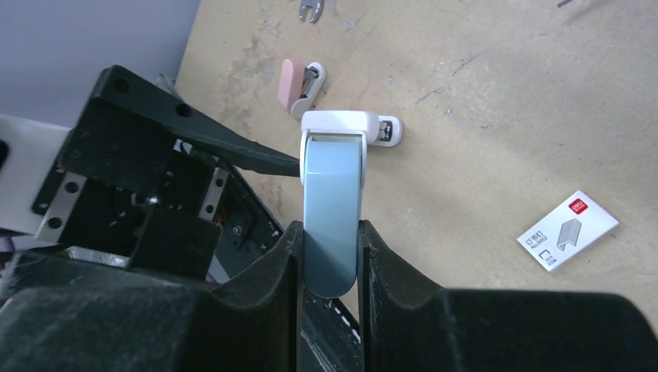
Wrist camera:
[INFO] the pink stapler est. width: 4.6cm
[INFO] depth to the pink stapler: 37.0cm
